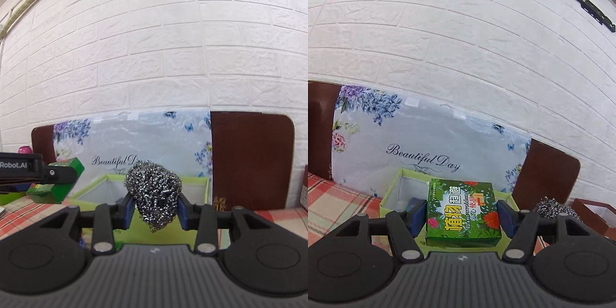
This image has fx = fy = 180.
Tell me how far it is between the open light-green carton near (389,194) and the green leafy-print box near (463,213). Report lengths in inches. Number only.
8

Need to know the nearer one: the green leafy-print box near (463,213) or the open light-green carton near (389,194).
green leafy-print box

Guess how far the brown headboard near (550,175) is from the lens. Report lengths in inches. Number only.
17

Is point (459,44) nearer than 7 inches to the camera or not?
No.

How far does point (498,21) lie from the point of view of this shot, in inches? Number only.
13

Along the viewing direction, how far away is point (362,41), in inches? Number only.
12

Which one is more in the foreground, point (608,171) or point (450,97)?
point (450,97)

